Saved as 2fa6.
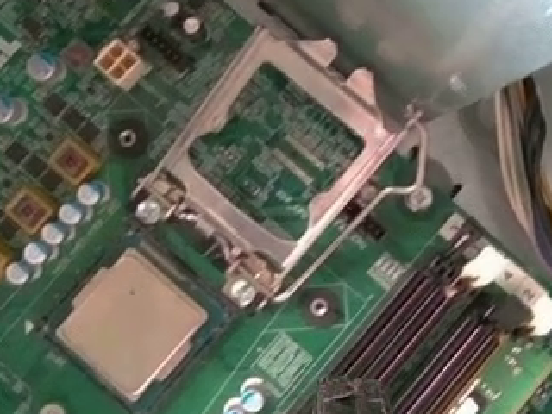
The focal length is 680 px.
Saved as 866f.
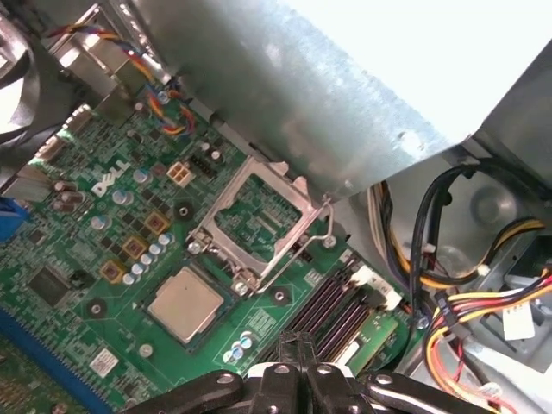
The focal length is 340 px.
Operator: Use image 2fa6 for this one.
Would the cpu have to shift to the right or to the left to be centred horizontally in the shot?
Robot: right
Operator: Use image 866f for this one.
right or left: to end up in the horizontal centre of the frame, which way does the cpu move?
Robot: right
